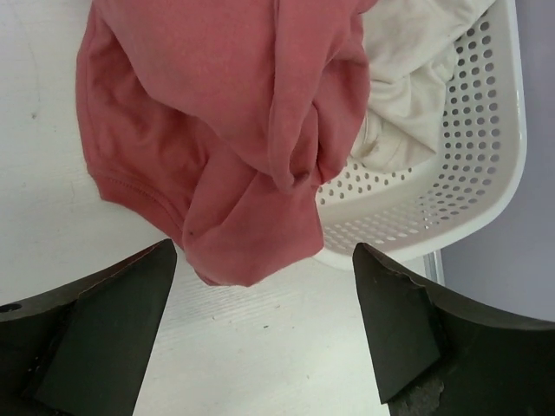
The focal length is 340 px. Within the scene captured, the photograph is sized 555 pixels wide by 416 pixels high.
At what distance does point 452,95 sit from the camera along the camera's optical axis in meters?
0.334

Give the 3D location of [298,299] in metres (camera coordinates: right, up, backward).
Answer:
(0.020, -0.084, -0.331)

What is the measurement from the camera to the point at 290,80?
153 millimetres

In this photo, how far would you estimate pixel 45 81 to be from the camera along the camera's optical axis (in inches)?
9.67

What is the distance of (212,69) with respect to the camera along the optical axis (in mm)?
181

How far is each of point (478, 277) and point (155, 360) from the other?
354 mm

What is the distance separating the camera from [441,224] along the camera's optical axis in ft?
0.944

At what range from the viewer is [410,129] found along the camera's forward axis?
0.293m

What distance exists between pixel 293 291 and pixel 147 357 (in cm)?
21.7

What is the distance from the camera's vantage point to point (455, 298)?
0.086m

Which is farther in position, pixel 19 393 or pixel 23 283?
pixel 23 283

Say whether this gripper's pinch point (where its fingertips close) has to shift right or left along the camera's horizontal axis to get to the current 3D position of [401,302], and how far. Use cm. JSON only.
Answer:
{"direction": "right", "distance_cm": 4.1}

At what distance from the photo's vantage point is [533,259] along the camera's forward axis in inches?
12.77

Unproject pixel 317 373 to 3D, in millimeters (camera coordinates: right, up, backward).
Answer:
(41, -164, -346)

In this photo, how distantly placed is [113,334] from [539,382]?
96 mm

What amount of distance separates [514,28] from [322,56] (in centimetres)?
23.1

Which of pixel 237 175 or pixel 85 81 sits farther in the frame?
pixel 85 81

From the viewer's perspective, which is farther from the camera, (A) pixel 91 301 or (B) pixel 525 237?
(B) pixel 525 237

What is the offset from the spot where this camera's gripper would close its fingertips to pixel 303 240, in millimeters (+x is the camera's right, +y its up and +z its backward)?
(23, -1, -69)

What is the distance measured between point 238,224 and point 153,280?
0.088 meters

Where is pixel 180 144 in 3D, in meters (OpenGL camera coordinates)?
(-0.077, 0.055, -0.269)

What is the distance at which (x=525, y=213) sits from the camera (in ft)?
1.051

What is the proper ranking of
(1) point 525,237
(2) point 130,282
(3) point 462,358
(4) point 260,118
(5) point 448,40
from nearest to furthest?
(3) point 462,358
(2) point 130,282
(4) point 260,118
(5) point 448,40
(1) point 525,237

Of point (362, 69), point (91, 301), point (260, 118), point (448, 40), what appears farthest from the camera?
point (448, 40)

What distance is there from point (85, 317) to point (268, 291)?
246 mm

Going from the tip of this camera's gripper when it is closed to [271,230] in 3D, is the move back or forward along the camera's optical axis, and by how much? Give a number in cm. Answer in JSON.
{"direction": "forward", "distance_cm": 5.7}

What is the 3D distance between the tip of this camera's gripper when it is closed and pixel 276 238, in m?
0.059
